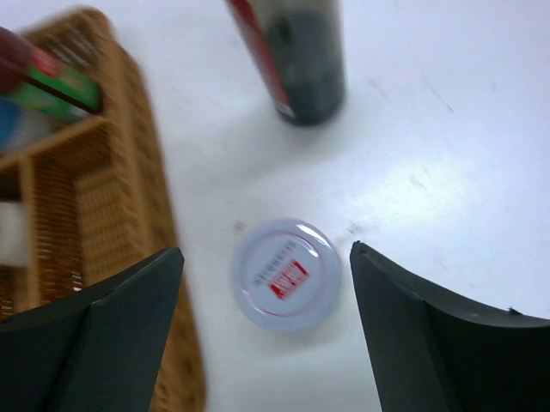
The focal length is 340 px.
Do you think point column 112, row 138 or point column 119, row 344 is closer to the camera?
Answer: Point column 119, row 344
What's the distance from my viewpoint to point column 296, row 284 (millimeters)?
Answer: Approximately 181mm
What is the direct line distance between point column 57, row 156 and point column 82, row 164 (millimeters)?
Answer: Approximately 24mm
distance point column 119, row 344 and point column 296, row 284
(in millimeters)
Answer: Approximately 106mm
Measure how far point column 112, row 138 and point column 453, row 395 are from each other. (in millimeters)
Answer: Approximately 283mm
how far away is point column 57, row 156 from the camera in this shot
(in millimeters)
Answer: Approximately 304mm
